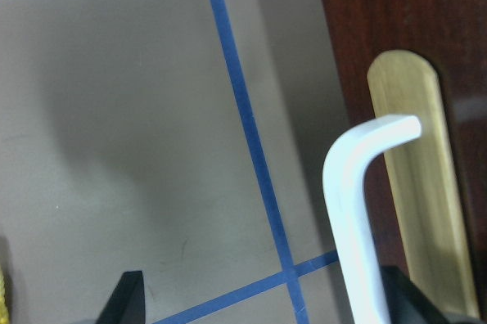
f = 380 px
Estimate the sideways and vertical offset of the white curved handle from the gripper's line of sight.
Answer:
right 3.1 cm, up 5.5 cm
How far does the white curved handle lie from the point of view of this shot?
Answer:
13.3 cm
